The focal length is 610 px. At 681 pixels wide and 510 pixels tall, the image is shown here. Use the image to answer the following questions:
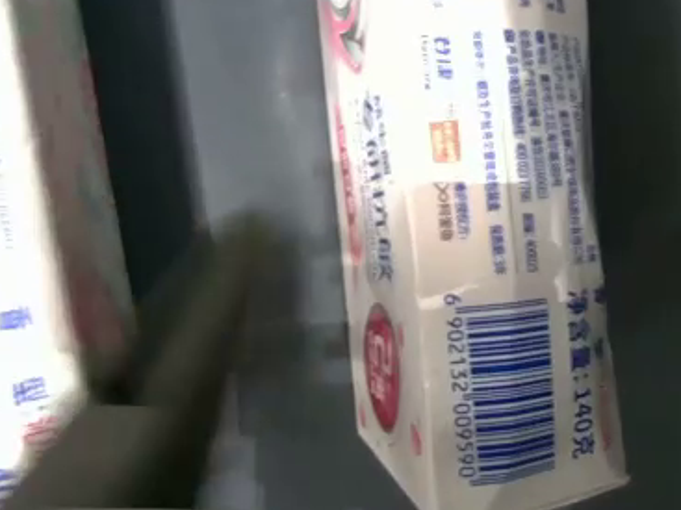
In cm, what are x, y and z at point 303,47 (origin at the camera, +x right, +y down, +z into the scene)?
(-1.0, -5.6, 16.8)

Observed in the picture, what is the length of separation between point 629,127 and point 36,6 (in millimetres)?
166

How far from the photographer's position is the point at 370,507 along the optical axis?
0.549 feet

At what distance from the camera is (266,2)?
0.168 meters

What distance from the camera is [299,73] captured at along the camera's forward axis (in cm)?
16.8

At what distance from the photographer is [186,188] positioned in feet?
0.531

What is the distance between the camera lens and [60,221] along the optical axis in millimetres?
101

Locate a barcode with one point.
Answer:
(507, 390)

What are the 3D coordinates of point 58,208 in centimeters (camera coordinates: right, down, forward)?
(-4.3, -0.7, 10.2)

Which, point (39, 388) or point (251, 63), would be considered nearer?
point (39, 388)

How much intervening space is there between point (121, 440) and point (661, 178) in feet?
0.589

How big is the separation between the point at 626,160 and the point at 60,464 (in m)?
0.177

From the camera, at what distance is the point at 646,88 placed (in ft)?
0.633

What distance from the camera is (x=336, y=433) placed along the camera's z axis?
167 millimetres

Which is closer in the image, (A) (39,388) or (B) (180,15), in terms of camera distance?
(A) (39,388)

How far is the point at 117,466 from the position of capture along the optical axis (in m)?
0.080

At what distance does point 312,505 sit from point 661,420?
114mm
